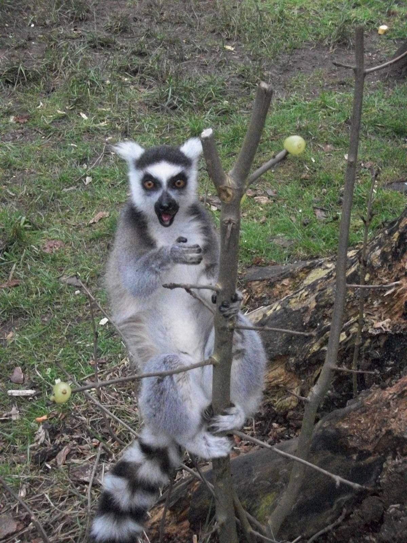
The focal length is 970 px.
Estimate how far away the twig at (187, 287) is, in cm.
121.5
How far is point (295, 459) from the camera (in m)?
1.18
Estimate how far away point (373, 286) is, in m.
1.33
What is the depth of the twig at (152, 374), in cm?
113.5
